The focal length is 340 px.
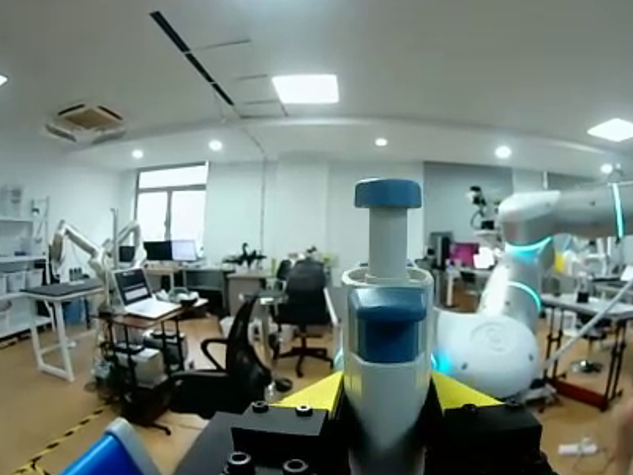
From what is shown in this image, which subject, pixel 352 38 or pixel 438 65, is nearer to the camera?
pixel 352 38

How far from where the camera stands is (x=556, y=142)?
3547 millimetres

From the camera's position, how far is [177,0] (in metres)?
1.586

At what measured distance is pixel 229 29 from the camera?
1999 mm

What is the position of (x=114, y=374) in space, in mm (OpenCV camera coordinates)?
(-1703, 1054, 2203)

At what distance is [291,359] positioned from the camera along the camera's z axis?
3.139 metres

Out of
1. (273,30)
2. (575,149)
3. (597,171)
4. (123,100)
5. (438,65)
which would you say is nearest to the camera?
(273,30)

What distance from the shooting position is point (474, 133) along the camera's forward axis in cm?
370.3

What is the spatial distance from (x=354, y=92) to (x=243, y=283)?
8.260ft

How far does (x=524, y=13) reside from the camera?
147.2cm

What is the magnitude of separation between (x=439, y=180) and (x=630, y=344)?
390.8 centimetres

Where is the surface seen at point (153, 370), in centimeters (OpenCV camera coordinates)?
(-130.9, 98.4, 224.6)

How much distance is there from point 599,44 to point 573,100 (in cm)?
110.6

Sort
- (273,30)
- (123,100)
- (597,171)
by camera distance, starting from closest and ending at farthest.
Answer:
(273,30) → (123,100) → (597,171)

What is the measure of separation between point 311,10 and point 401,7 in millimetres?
575

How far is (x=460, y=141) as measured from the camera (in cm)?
408.8

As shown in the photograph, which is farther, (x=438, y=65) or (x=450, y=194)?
(x=450, y=194)

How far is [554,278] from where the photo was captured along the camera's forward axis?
4.072 metres

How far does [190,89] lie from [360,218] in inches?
131.31

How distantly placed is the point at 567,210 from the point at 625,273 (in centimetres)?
354.9

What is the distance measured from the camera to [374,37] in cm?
211.2

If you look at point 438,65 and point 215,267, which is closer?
point 438,65

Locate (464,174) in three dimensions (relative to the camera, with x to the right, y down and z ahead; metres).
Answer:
(2.489, -1.105, 5.245)
